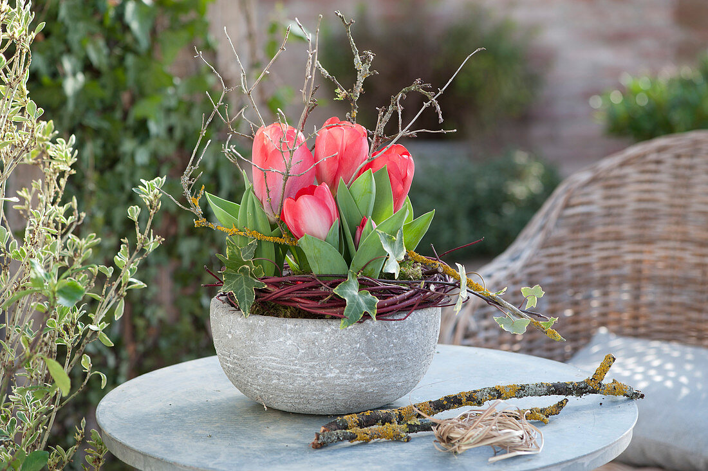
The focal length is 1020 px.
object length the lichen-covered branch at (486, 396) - 13 in
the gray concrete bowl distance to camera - 40 in
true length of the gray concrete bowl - 8 in
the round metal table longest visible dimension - 22 in
